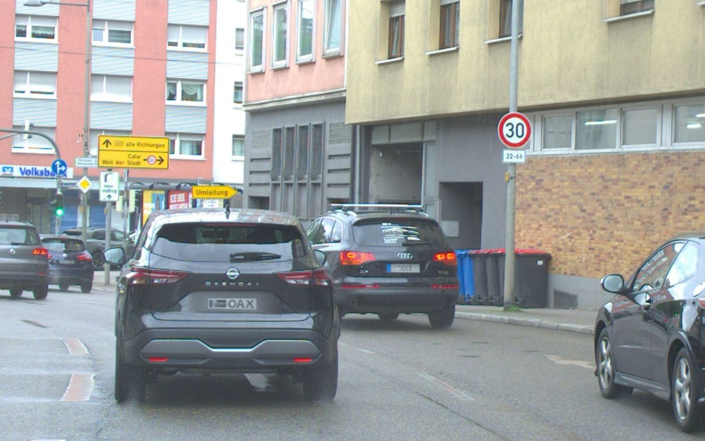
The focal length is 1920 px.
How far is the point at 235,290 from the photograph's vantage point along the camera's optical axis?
1473cm

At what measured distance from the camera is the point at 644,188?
32.1 m

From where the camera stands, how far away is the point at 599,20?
3292 centimetres

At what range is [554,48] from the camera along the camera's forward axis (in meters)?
34.7

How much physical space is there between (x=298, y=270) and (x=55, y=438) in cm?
249

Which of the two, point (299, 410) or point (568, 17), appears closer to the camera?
point (299, 410)

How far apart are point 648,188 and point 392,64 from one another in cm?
1240

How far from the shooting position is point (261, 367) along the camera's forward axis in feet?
48.2

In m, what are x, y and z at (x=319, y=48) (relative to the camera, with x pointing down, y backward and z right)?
(-4.48, -50.24, -0.87)

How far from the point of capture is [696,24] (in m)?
29.6

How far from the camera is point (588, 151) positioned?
34.3 meters

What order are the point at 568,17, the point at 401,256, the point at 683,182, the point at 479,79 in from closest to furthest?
the point at 401,256 < the point at 683,182 < the point at 568,17 < the point at 479,79

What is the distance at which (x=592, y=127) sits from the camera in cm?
3423

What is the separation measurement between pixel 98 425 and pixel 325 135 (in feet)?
118

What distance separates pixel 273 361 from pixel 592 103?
20387mm

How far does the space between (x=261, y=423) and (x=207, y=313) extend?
0.97m

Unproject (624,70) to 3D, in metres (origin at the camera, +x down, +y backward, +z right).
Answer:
(-2.49, -31.93, 4.53)

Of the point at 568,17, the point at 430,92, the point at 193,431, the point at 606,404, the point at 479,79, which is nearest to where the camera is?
the point at 193,431

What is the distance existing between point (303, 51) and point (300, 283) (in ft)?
120

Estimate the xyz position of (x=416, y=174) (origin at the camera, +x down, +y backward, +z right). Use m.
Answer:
(-1.09, -45.86, 1.52)

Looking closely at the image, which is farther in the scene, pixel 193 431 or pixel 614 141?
pixel 614 141

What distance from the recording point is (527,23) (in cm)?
3669

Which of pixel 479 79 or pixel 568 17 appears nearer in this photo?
pixel 568 17
